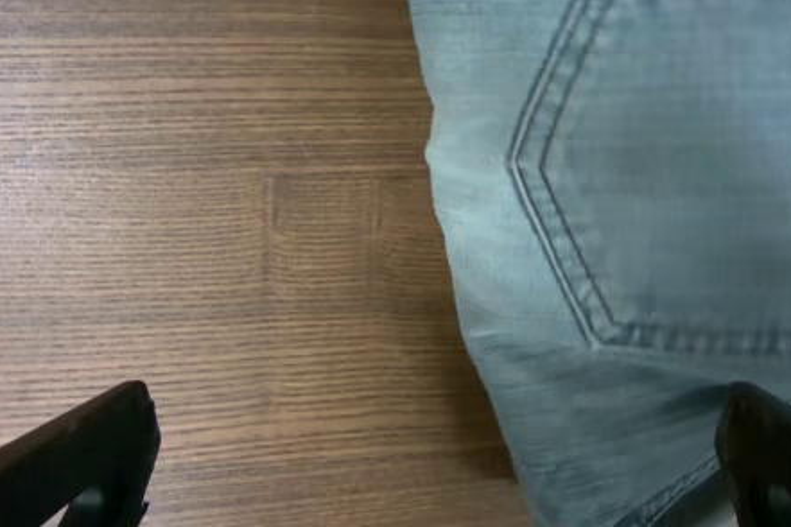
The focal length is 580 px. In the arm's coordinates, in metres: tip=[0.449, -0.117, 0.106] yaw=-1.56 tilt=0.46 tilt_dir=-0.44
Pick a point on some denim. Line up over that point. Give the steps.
Denim: pixel (718, 49)
Going straight down, the gripper lands at: (370, 287)
Gap right in the image ≈ 0.134 m
Gap up in the image ≈ 0.091 m
Image right, in the arm's axes = (cos(yaw), sin(yaw)) = (cos(-1.56), sin(-1.56)) = (0.011, -1.000)
Image up, in the arm's axes = (-sin(yaw), cos(yaw)) = (1.000, 0.011)
Move = gap right × image right + gap up × image up = 0.134 × (0.011, -1.000) + 0.091 × (1.000, 0.011) = (0.092, -0.133) m
Target = tip + move = (0.449, -0.117) + (0.092, -0.133) = (0.541, -0.250) m
Distance to move = √(0.092² + (-0.133)²) = 0.162 m
Lined up already (within 0.02 m)? 0.162 ≥ 0.02, so no
